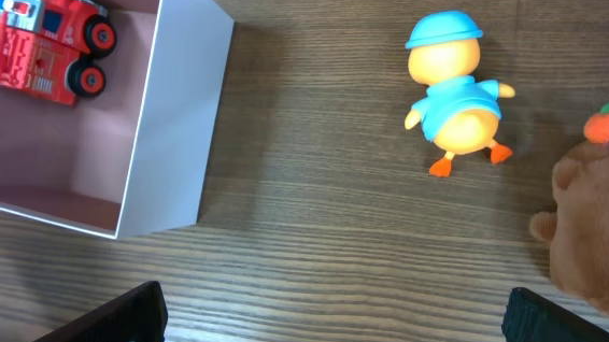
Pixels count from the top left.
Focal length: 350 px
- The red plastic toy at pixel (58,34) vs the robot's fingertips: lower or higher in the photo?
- higher
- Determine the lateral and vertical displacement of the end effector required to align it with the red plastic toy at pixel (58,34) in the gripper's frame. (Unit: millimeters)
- left by 239 millimeters and up by 55 millimeters
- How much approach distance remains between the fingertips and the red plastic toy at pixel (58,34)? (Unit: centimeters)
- about 23.9 centimeters
